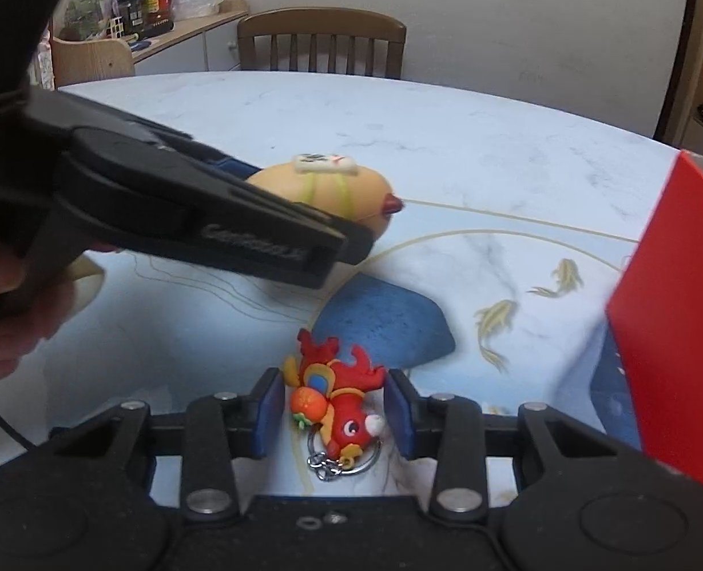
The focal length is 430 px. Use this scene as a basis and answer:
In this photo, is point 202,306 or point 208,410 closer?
point 208,410

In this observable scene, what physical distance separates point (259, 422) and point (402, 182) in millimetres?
262

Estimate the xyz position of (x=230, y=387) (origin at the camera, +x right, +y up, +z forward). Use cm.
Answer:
(-5.4, -4.6, 18.4)

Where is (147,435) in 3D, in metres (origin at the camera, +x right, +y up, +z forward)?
(-0.044, -0.033, 0.081)

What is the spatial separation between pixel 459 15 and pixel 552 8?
0.878 ft

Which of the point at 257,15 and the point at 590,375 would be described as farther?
the point at 257,15

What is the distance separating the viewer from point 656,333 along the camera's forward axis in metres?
0.170

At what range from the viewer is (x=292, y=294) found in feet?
0.753

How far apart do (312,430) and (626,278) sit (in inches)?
7.35

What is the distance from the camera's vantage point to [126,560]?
1.56 inches

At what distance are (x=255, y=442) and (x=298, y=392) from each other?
0.172ft

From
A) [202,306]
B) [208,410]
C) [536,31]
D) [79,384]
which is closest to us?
[208,410]

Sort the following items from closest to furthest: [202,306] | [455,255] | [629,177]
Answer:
[202,306]
[455,255]
[629,177]

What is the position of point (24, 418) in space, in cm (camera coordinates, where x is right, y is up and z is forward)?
(-16.0, -6.7, 15.7)

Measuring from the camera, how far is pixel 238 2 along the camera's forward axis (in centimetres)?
97.9

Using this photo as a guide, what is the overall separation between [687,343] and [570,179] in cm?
24.6

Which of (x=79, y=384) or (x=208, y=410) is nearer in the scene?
(x=208, y=410)

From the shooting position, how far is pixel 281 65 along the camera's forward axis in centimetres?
108.8

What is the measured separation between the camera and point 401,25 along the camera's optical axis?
913 mm

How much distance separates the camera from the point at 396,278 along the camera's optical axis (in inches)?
9.55

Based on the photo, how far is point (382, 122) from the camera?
41.1cm

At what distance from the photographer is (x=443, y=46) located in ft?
3.353

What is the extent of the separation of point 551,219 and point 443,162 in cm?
10.6
